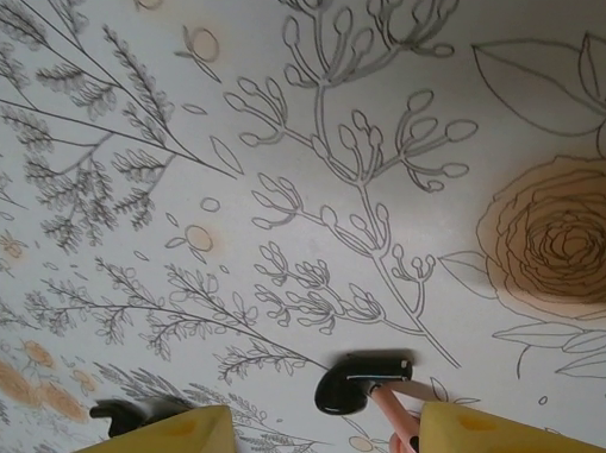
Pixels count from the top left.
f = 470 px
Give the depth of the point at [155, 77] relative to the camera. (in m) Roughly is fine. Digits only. 0.11
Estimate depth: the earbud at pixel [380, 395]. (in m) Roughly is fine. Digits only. 0.13
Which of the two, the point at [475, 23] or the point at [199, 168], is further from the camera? point at [199, 168]
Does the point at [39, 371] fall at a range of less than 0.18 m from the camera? No.
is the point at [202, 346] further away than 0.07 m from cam Yes.
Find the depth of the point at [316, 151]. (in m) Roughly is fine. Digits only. 0.11
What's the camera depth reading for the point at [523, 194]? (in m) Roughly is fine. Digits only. 0.09
